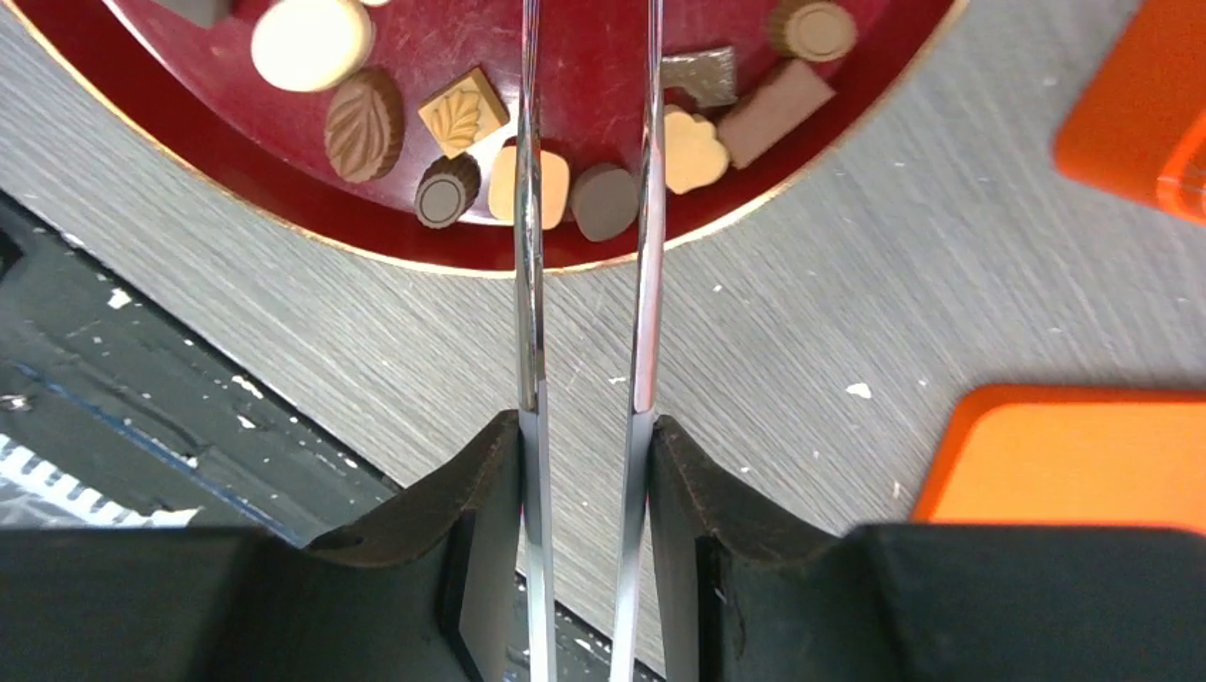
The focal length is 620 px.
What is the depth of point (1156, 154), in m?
0.178
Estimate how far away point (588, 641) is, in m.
0.352
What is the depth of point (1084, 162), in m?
0.206
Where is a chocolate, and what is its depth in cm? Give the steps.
Pixel: (361, 134)
Edge pixels: (364, 70), (364, 181)
Size in pixels = 181 - 70 = 111 px
True size: about 3.4 cm
Distance from the camera = focal length * true size / size in pixels = 620 * 3.4 / 111 = 19.0 cm
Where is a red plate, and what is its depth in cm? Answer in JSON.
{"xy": [165, 70], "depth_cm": 19.9}
